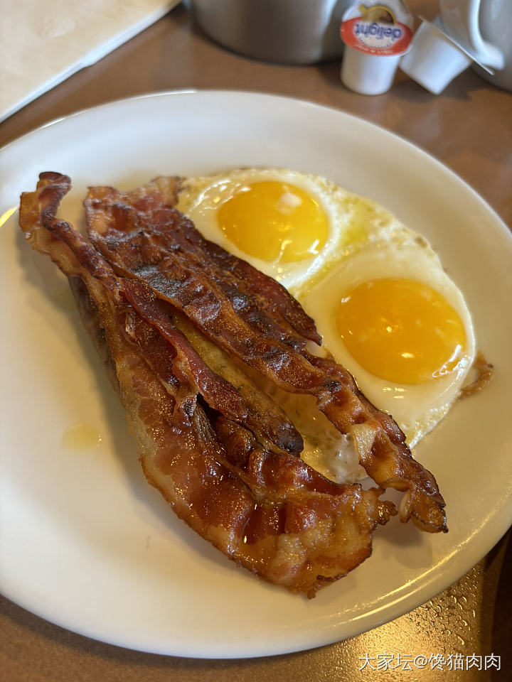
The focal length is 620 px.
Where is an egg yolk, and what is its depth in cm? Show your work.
Pixel: (401, 330)
Endpoints: (340, 305), (459, 354)
Size in the image = sqrt((459 - 340)^2 + (354 - 305)^2) = 129 px
True size ≈ 5.1 cm
Distance = focal length * true size / size in the image = 620 * 5.1 / 129 = 24.5 cm
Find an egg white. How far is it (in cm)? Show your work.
Pixel: (324, 290)
Endpoints: (267, 168), (422, 435)
Size in the image = sqrt((422 - 267)^2 + (435 - 168)^2) = 309 px
True size ≈ 13.1 cm
Distance = focal length * true size / size in the image = 620 * 13.1 / 309 = 26.3 cm
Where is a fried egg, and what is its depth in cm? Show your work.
Pixel: (348, 294)
Endpoints: (243, 170), (446, 411)
Size in the image = sqrt((446 - 243)^2 + (411 - 170)^2) = 315 px
True size ≈ 13.2 cm
Distance = focal length * true size / size in the image = 620 * 13.2 / 315 = 26.0 cm
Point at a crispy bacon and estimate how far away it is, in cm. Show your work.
Pixel: (205, 437)
Endpoints: (20, 207), (330, 582)
Size in the image = sqrt((330 - 20)^2 + (582 - 207)^2) = 487 px
True size ≈ 16.2 cm
Distance = focal length * true size / size in the image = 620 * 16.2 / 487 = 20.6 cm
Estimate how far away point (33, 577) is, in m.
0.190
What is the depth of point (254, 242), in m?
0.268
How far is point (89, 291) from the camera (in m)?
0.232
